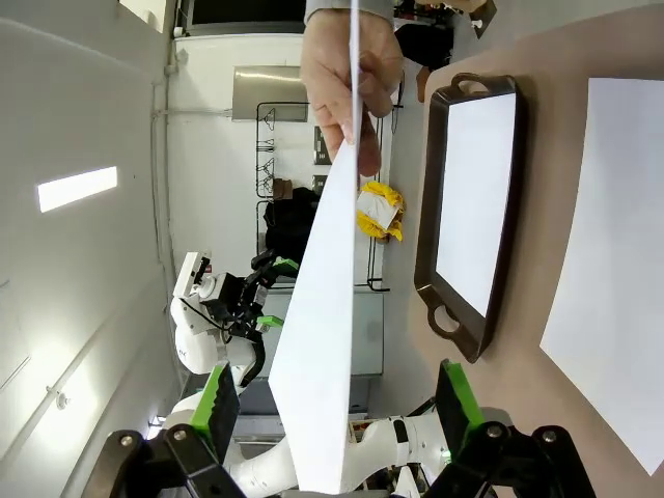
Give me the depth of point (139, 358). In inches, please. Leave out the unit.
126.1
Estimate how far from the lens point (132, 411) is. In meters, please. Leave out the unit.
2.897
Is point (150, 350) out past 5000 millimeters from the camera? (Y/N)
N.
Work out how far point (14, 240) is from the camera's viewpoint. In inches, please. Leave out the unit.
58.6
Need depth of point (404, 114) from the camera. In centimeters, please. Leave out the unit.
363.4
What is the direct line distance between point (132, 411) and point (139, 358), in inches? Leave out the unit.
21.1
